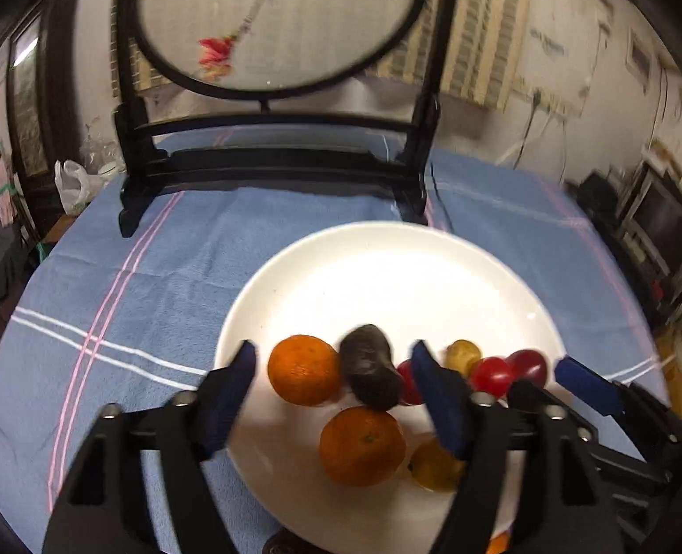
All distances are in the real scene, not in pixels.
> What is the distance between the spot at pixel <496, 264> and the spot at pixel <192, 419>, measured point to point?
roughly 25.0 cm
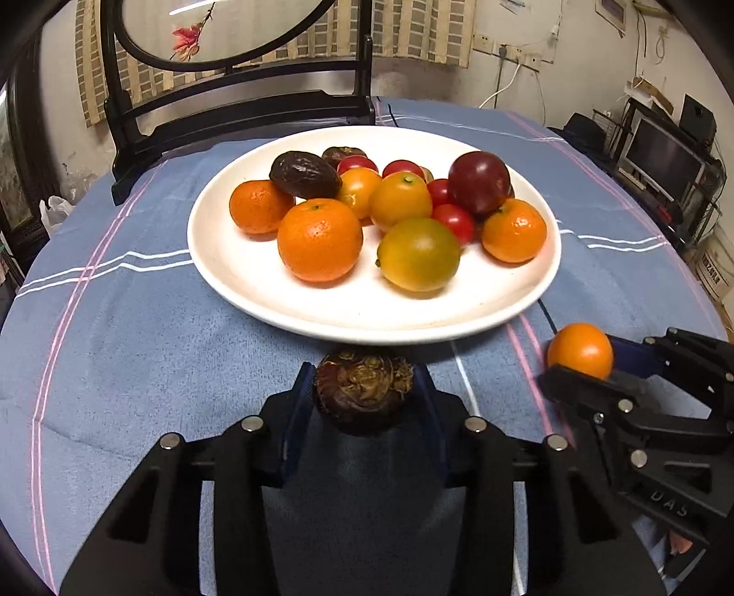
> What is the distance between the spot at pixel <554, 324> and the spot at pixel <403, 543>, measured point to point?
roughly 14.7 cm
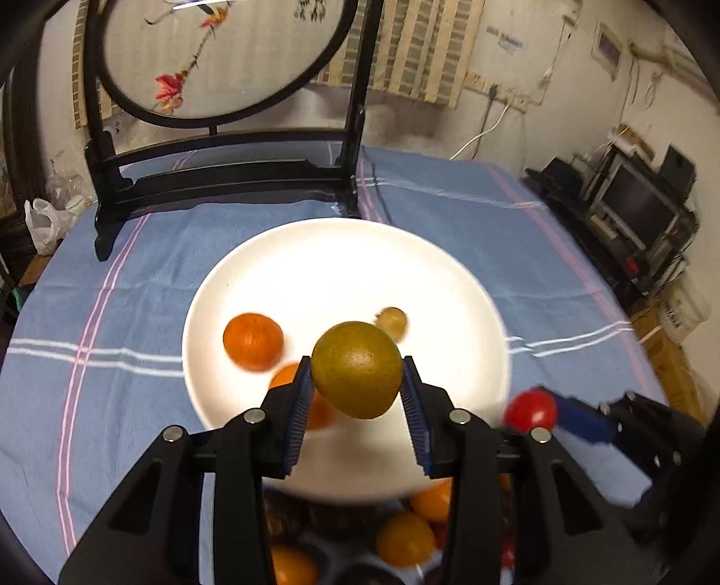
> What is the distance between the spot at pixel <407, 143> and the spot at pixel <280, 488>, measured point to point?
roughly 112.1 cm
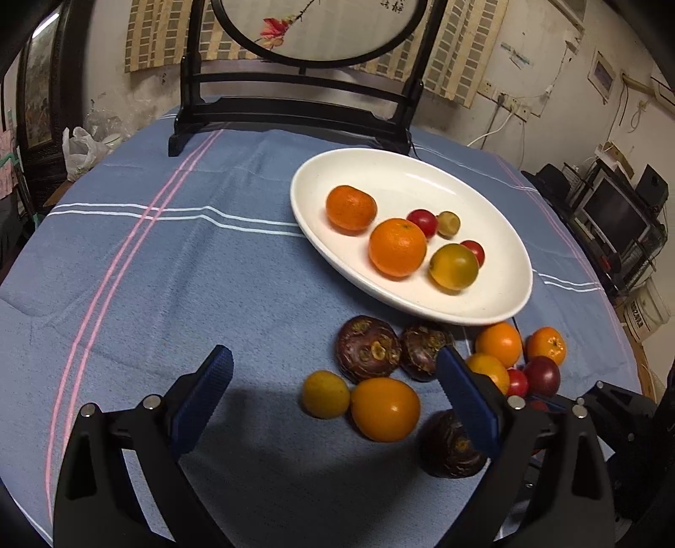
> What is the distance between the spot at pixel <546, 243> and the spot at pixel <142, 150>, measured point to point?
roughly 67.0 cm
